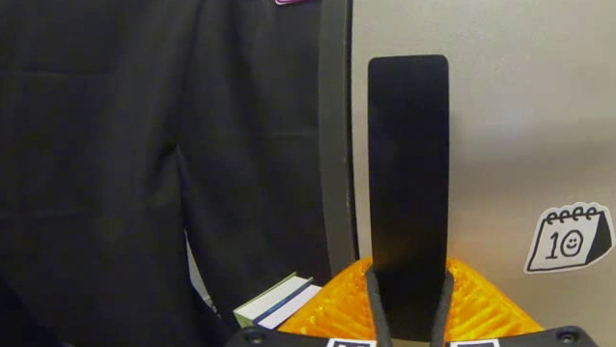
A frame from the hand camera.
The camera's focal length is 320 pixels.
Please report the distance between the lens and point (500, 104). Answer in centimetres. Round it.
11 centimetres.
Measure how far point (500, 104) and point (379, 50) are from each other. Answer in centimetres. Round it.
6 centimetres.
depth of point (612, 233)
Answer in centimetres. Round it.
9 centimetres.
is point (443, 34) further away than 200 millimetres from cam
No.
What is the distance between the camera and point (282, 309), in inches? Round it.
18 inches.
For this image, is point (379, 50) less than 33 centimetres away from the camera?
Yes.
